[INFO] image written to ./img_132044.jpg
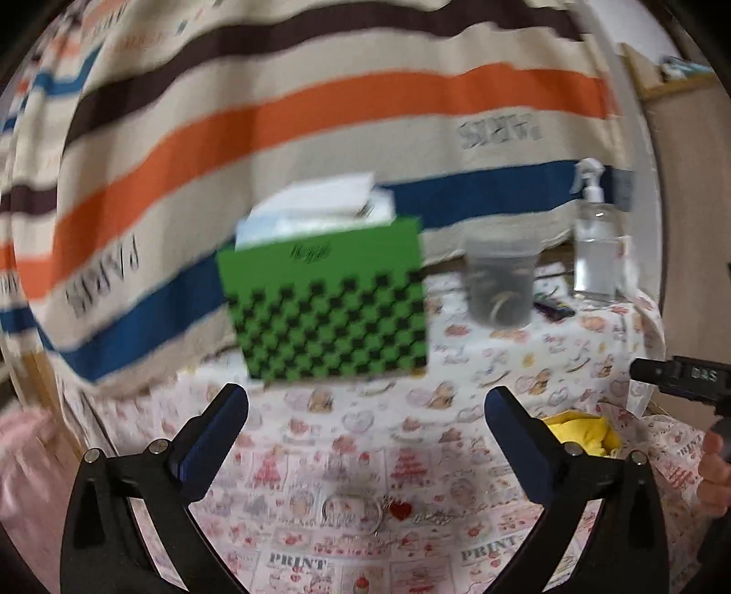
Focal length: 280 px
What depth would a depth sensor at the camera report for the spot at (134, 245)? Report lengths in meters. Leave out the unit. 0.22
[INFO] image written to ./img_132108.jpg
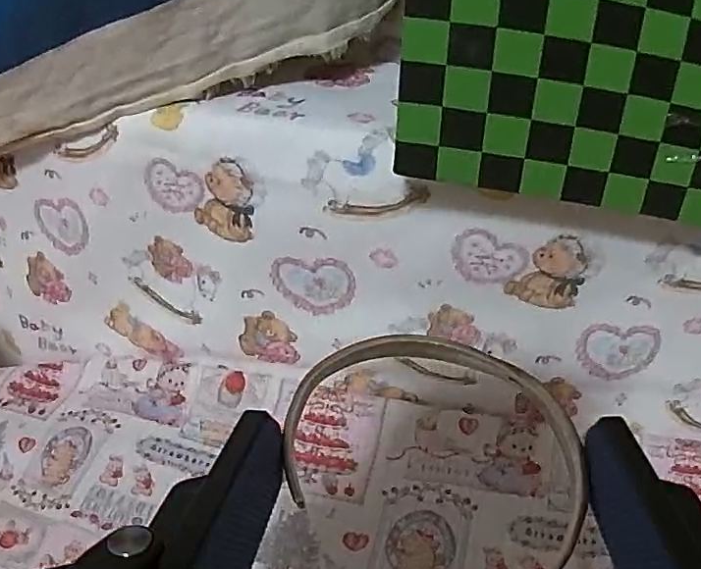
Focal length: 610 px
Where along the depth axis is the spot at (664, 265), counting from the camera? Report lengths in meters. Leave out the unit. 0.21
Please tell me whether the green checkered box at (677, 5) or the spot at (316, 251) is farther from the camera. spot at (316, 251)
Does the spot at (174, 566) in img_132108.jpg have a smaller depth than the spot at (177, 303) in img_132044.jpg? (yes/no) Yes
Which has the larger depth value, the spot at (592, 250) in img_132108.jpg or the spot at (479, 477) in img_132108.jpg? spot at (479, 477) in img_132108.jpg
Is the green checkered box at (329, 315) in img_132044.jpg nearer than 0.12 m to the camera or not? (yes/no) No
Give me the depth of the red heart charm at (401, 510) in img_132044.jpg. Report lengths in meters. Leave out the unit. 0.24
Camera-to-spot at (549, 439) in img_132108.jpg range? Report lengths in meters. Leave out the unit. 0.26
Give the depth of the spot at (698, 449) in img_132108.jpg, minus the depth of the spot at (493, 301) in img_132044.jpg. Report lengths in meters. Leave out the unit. -0.04
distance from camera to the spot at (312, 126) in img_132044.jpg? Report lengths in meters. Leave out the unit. 0.27
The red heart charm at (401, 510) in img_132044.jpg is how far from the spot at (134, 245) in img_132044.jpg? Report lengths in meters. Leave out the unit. 0.40
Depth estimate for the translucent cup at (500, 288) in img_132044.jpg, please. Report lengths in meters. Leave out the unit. 0.28
